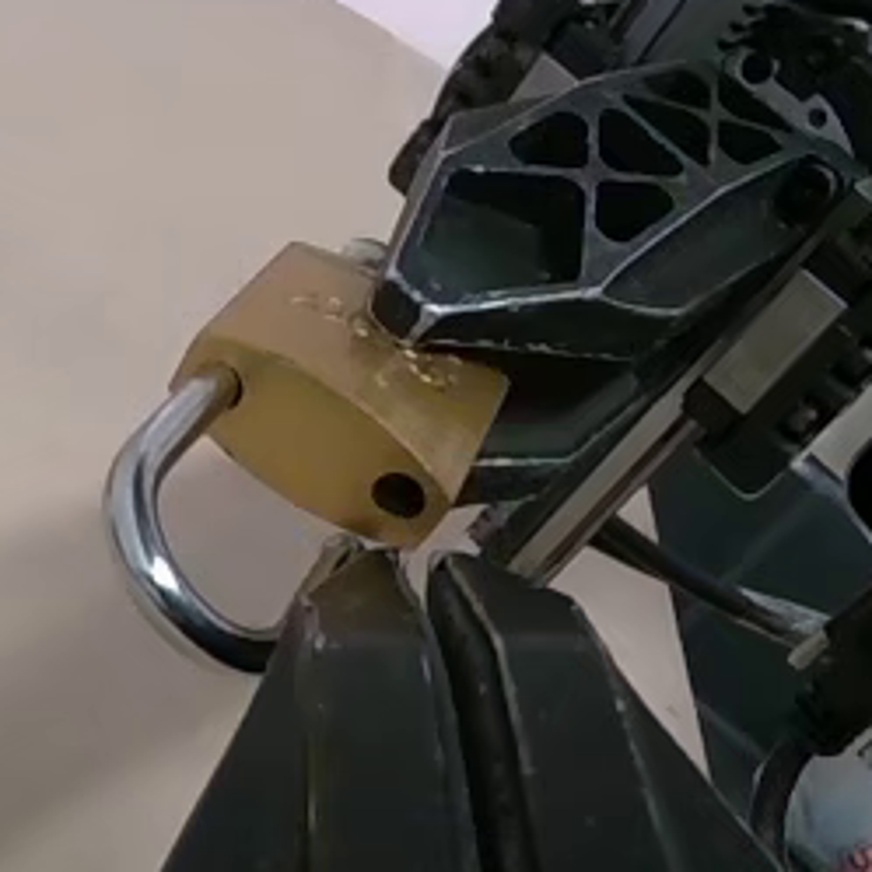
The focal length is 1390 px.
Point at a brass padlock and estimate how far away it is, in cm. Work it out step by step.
Position in the image: (358, 421)
Edges: (224, 306), (459, 489)
Span in the image = sqrt((459 - 224)^2 + (489 - 306)^2) = 298 px
True span: about 2.8 cm
Depth = focal length * true span / span in the image = 1390 * 2.8 / 298 = 13.1 cm
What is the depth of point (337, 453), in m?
0.130
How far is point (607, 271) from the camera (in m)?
0.143
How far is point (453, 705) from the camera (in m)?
0.074
